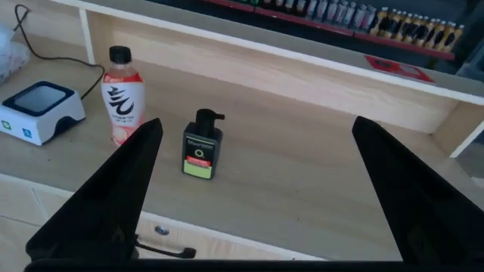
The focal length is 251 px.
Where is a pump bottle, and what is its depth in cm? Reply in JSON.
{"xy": [201, 147], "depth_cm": 42.3}
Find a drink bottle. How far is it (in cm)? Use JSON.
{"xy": [123, 94], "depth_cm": 37.1}
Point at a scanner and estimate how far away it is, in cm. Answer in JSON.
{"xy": [38, 109], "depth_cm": 44.8}
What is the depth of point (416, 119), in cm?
77.3
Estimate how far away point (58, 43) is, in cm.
76.8
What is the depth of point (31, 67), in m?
0.65
